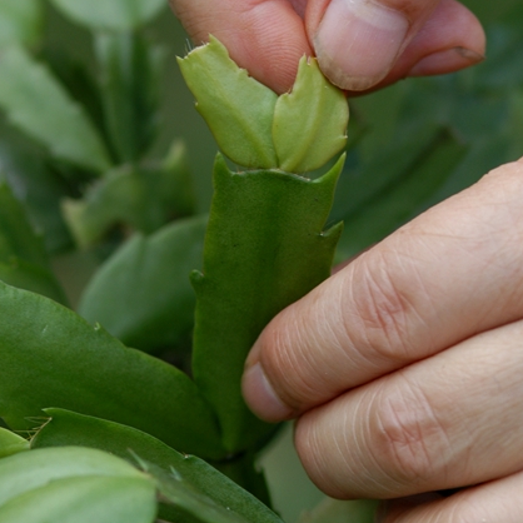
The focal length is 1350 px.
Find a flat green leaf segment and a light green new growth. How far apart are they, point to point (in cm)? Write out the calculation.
Flat green leaf segment: pixel (199, 497), depth ≈ 17.3 cm
Light green new growth: pixel (267, 114), depth ≈ 19.8 cm
Difference in the image plane ≈ 5.0 cm
Depth difference = 19.8 - 17.3 = 2.5 cm
Total distance = √(difference in the image plane² + depth difference²) = √(5.0² + 2.5²) = 5.6 cm
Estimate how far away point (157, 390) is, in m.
0.20
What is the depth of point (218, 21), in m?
0.21
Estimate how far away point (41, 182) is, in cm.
28.4
